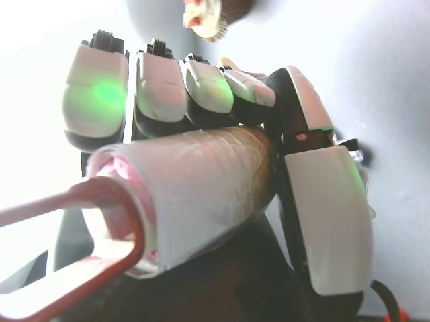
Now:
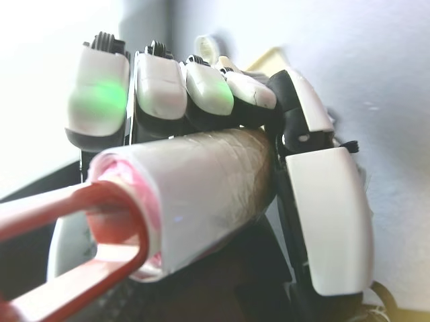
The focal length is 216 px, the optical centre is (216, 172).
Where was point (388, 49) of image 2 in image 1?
[358, 77]
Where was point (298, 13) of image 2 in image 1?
[286, 59]
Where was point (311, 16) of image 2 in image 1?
[295, 60]
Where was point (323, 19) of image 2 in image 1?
[304, 61]
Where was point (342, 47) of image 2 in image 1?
[323, 80]
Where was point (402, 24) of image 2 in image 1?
[363, 57]
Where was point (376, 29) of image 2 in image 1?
[345, 63]
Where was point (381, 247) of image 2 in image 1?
[409, 255]
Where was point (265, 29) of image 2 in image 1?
[265, 73]
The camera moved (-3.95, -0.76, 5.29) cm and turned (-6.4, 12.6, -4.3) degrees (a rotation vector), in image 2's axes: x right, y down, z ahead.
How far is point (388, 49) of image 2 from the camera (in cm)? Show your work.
Same point in image 1: (358, 77)
Lens distortion: too large to triangulate
Depth ≈ 16.3 cm
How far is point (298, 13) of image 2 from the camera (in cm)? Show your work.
Same point in image 1: (286, 59)
Lens distortion: too large to triangulate
Depth ≈ 19.8 cm
